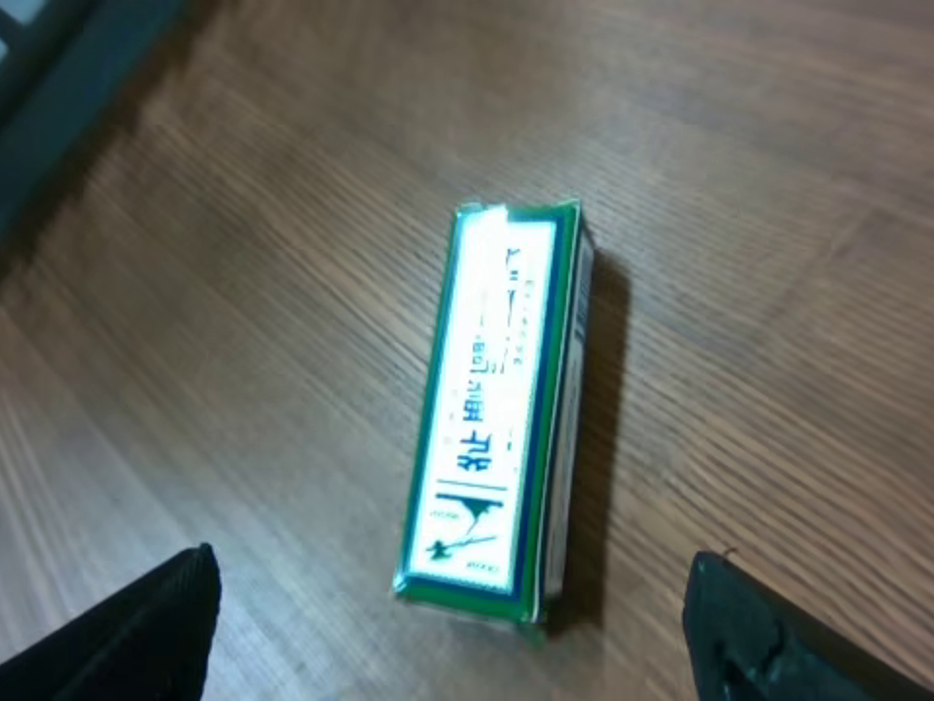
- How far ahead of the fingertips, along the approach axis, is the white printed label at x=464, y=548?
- 31mm
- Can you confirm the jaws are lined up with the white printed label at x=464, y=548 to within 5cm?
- yep
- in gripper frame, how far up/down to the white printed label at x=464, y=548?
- 22mm down
